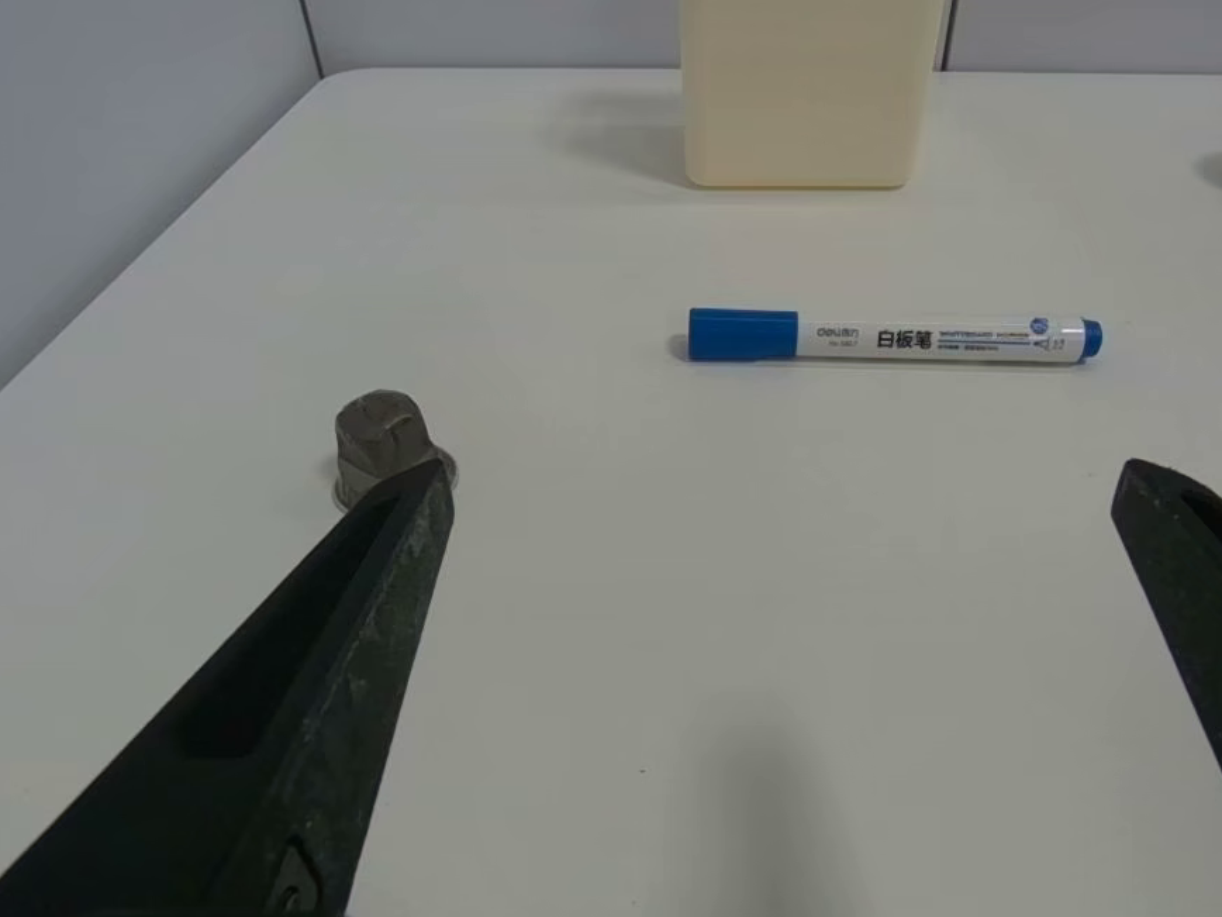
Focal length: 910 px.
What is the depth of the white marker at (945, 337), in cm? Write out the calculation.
True size ≈ 14.4 cm
Edge pixels: (689, 334), (1101, 339)
Apparent size = √((1101 - 689)² + (339 - 334)²) = 412 px
Depth = focal length × true size / apparent size = 910 × 14.4 / 412 = 31.8 cm
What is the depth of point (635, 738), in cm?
20.5
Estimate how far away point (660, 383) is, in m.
0.312
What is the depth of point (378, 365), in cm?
32.2
